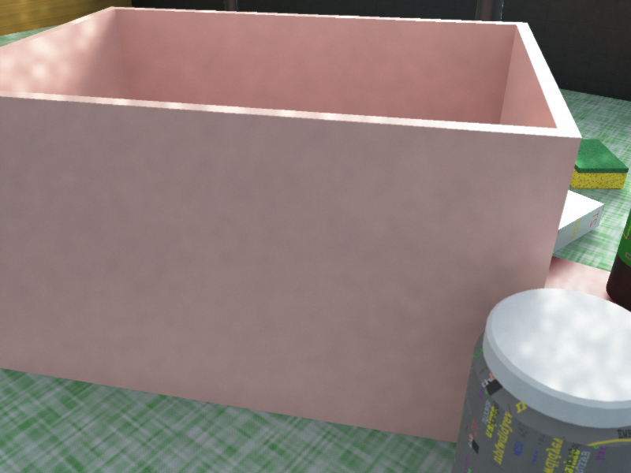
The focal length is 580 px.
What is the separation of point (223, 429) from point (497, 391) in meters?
0.215

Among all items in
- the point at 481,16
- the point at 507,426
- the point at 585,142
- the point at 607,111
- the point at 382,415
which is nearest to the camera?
the point at 507,426

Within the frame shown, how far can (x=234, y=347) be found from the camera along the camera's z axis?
1.270ft

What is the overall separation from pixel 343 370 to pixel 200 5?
1369 mm

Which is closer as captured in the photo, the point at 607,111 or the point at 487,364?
the point at 487,364

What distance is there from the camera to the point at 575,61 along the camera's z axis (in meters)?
1.019

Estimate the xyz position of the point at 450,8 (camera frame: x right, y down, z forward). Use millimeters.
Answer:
(259, -438, 1115)

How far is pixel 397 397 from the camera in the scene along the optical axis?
380 millimetres

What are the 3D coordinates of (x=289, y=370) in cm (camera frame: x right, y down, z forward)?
(-1.7, 8.9, 38.8)

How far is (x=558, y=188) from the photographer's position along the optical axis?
11.22 inches

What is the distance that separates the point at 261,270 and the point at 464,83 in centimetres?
28.0

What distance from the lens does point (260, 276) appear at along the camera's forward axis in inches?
13.85

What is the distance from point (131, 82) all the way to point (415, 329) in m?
0.396

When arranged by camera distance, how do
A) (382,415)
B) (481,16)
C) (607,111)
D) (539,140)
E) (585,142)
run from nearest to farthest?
(539,140)
(382,415)
(481,16)
(585,142)
(607,111)

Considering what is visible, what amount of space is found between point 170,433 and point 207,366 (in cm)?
5.1

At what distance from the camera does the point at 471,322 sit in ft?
1.105

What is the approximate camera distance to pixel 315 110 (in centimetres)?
55.6

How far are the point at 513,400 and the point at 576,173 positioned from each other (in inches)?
20.86

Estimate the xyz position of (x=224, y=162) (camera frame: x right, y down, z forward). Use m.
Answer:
(-0.050, -0.040, 0.316)

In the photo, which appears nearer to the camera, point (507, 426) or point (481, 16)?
point (507, 426)

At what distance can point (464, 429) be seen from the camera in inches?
11.35

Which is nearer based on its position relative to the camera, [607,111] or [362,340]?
[362,340]

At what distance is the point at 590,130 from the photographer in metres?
0.878
